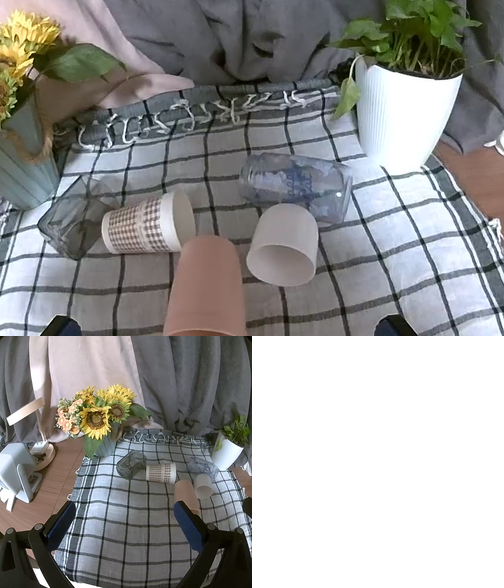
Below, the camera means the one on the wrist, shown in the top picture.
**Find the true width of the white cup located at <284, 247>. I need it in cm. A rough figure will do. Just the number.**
6

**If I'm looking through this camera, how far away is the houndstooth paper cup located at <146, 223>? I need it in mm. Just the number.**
372

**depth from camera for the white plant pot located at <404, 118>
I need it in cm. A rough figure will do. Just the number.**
38

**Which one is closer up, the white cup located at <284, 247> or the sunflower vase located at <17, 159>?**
white cup

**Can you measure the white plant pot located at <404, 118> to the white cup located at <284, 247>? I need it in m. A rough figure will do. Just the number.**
0.22

